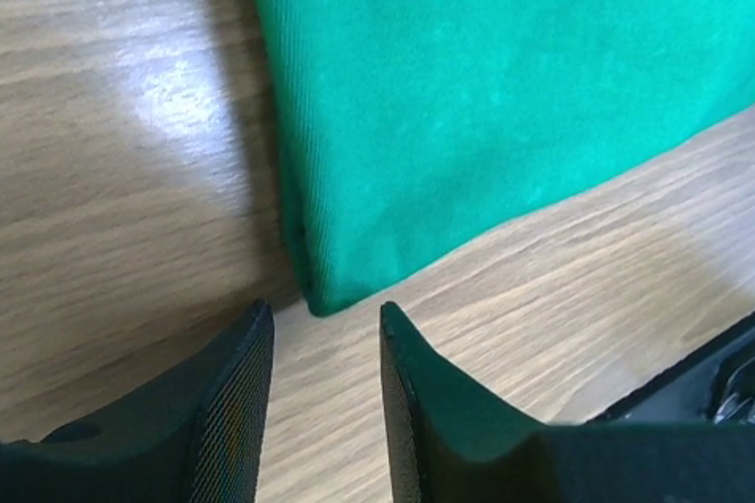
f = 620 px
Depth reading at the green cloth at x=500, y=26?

I'd estimate 14.0cm.

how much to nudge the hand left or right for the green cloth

Estimate: 4.1cm right.

